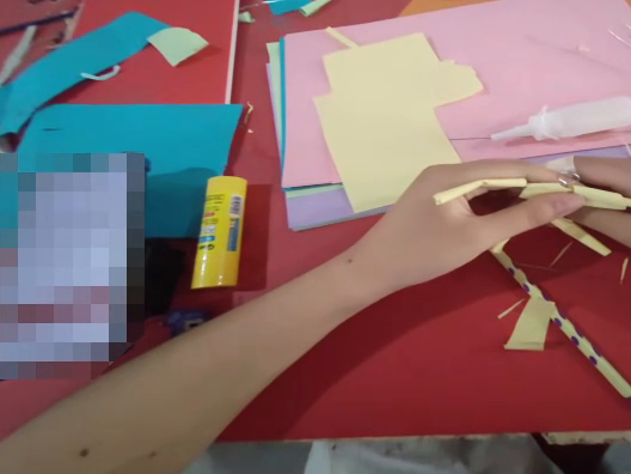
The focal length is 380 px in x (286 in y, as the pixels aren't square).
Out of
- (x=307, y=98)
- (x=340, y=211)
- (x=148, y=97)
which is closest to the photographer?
(x=340, y=211)

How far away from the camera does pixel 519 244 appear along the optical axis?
226 millimetres

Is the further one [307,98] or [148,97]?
[148,97]

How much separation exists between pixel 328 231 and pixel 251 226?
5.7 cm

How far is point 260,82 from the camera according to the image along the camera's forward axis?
339 millimetres

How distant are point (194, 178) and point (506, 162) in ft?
0.784

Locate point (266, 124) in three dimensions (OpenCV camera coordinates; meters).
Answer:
(-0.042, -0.124, 0.326)

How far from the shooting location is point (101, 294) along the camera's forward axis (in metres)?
0.324

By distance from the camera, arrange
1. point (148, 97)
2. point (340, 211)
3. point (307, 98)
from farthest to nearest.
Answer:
point (148, 97)
point (307, 98)
point (340, 211)

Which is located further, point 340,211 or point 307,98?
point 307,98

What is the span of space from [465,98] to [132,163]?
0.245 m

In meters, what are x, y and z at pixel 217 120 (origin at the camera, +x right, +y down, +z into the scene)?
(-0.079, -0.129, 0.334)

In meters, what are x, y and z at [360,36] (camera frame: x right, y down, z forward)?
(0.032, -0.235, 0.305)

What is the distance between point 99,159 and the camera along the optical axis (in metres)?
0.303

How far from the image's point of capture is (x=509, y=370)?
0.216 meters

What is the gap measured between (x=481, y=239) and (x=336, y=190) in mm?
138

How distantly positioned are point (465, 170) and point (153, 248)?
0.236 meters

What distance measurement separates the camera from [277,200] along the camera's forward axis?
11.88 inches

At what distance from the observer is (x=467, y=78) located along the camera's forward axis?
0.258 meters

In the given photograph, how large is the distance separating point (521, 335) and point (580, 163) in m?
0.137

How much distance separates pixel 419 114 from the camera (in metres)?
0.269

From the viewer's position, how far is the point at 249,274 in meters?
0.295
